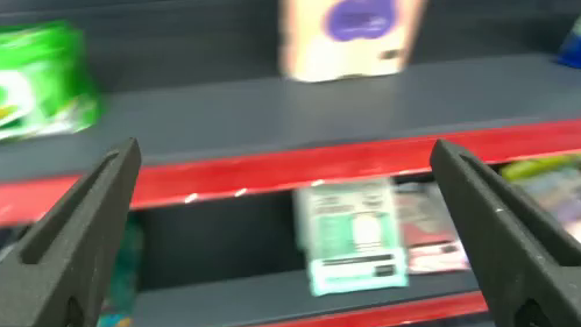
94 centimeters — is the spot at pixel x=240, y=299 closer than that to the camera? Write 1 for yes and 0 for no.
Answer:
1
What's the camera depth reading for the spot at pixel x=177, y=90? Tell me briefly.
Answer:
Looks like 49.5 centimeters.
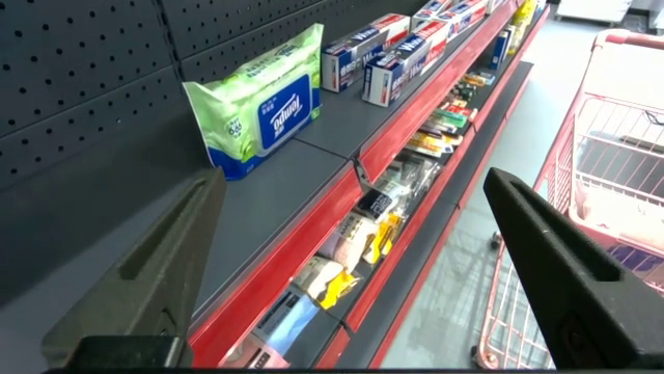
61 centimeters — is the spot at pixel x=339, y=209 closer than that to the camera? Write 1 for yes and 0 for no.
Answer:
1
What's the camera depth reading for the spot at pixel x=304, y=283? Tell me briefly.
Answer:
Looks like 72.1 centimeters.
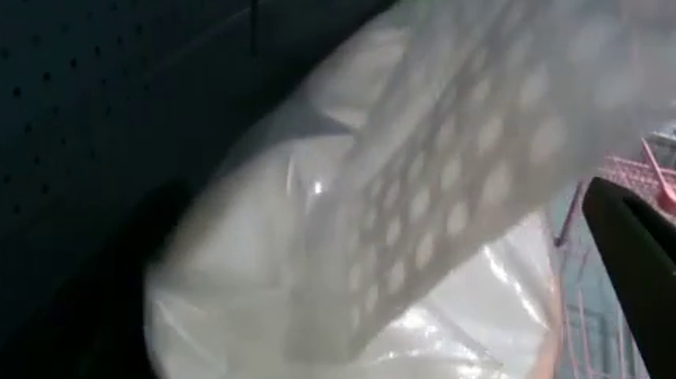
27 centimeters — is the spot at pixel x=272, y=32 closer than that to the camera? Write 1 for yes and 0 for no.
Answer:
0
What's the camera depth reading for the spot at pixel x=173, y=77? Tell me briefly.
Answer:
Looks like 47.7 centimeters.
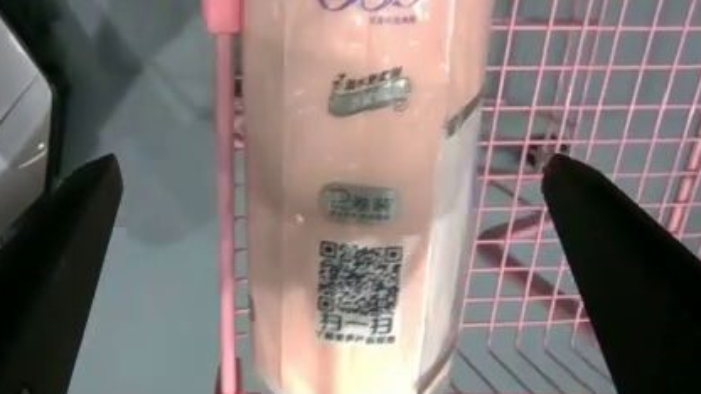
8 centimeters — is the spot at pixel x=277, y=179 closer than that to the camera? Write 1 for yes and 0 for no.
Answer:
0
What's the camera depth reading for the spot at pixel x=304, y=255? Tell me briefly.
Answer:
Looks like 18.4 centimeters.
